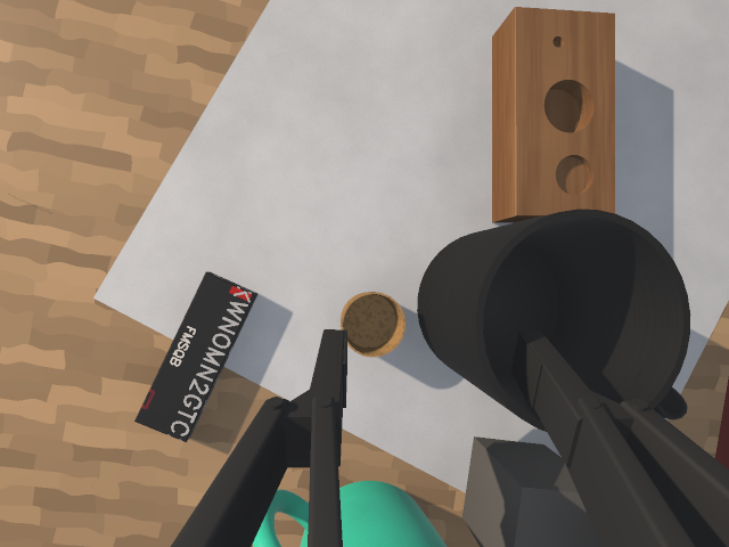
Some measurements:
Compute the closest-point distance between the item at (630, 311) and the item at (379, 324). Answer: 12 millimetres
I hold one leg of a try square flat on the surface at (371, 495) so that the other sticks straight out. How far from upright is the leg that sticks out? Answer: 84 degrees
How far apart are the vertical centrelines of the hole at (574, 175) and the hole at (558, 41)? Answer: 69 millimetres
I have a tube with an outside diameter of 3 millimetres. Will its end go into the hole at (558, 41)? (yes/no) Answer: yes
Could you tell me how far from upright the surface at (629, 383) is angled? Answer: 0 degrees
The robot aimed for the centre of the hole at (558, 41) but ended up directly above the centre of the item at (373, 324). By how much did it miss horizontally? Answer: 174 millimetres
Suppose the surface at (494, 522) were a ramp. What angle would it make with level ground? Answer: 90 degrees
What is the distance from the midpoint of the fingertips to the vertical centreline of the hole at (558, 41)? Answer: 171 millimetres
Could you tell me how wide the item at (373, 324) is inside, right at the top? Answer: 31 millimetres
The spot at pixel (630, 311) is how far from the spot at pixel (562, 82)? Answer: 124 millimetres
